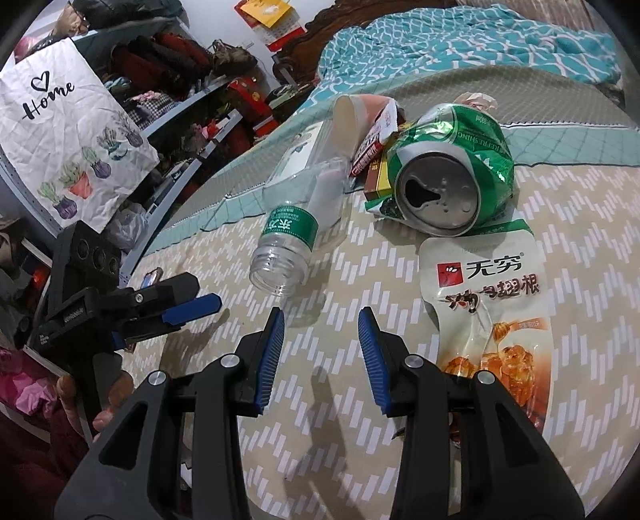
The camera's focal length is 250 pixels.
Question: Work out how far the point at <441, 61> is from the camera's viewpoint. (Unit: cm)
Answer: roughly 38.7 cm

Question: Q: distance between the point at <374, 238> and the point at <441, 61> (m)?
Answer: roughly 0.546 m

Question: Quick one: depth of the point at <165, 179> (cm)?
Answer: roughly 114.6 cm

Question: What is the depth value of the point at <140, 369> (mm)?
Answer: roughly 265 mm

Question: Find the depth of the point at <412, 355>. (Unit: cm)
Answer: roughly 8.0 cm

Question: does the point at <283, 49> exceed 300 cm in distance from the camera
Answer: no

